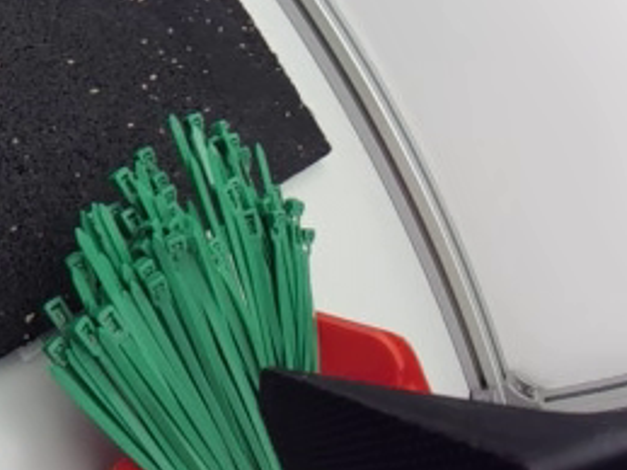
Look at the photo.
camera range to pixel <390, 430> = 73 millimetres.
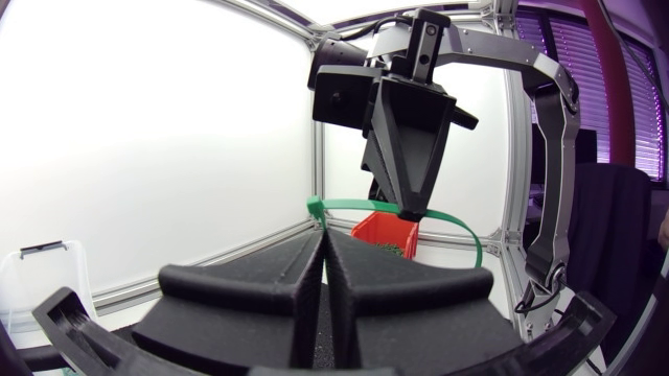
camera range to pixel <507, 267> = 428 millimetres.
